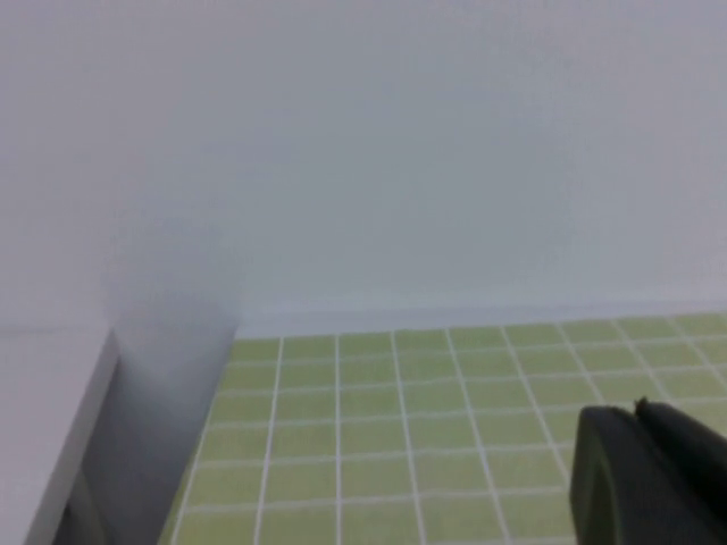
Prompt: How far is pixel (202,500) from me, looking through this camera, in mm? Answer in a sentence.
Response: Looking through the camera, pixel (202,500) is about 459mm away.

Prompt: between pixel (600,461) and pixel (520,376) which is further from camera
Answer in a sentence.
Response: Comparing how far pixel (600,461) and pixel (520,376) are from the camera, the farther is pixel (520,376).

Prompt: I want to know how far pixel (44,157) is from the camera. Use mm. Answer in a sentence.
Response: In camera coordinates, pixel (44,157) has a depth of 568mm.

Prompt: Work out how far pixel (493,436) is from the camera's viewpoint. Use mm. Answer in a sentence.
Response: In this image, the depth of pixel (493,436) is roughly 506mm.

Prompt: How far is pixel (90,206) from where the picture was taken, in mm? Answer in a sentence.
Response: The distance from the camera to pixel (90,206) is 589mm.

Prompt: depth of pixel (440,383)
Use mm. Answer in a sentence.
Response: Seen from the camera, pixel (440,383) lies at a depth of 568mm.

